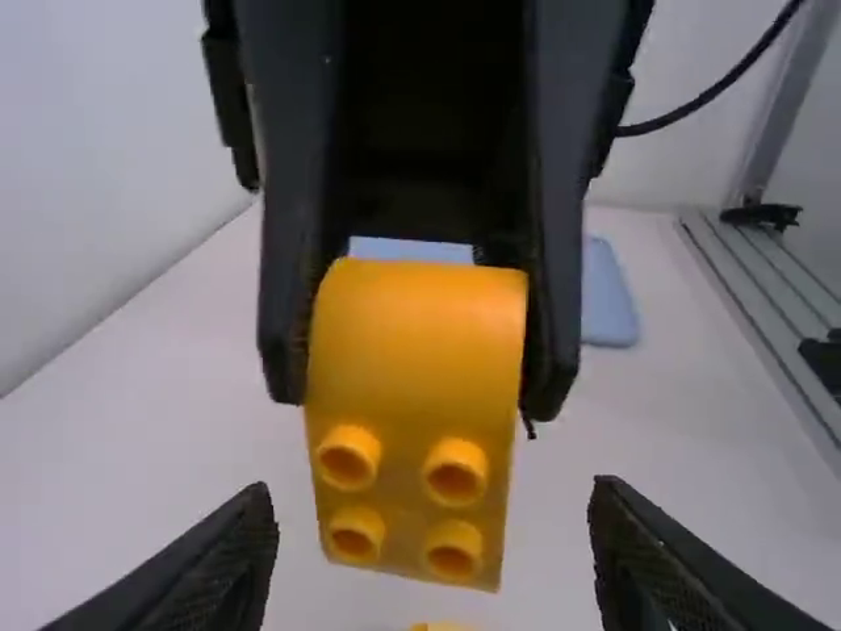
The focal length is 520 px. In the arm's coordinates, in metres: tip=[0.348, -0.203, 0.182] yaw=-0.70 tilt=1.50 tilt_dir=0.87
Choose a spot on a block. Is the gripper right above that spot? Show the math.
Block: at (417, 393)
Where the gripper would land: (434, 506)
Error right in the image ≈ -0.003 m
Error up in the image ≈ -0.008 m, after correcting for the viewing angle (in raw pixels, the point is above the landing spot)
Image right, in the arm's axes = (cos(yaw), sin(yaw)) = (cos(-0.70), sin(-0.70)) = (0.765, -0.644)
Image up, in the arm's axes = (-sin(yaw), cos(yaw)) = (0.644, 0.765)
Move = error right × image right + error up × image up = -0.003 × (0.765, -0.644) + (-0.008) × (0.644, 0.765) = (-0.007, -0.004) m
Goal = tip + move = (0.348, -0.203) + (-0.007, -0.004) = (0.341, -0.207) m
Distance to move = √((-0.007)² + (-0.004)²) = 0.008 m
Lined up (within 0.02 m)? 0.008 < 0.02, so yes
